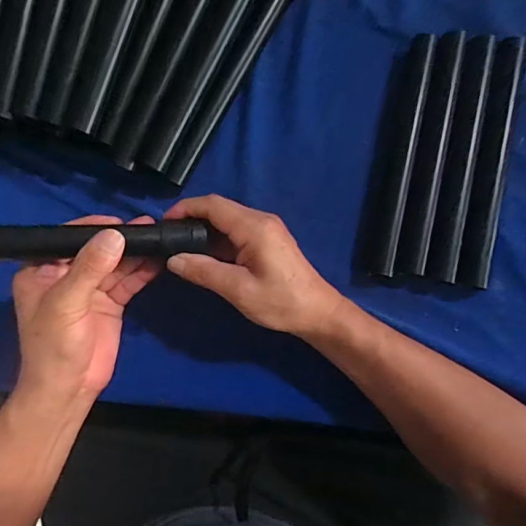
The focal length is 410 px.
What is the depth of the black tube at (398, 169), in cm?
36.4
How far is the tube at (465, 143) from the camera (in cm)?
35.6
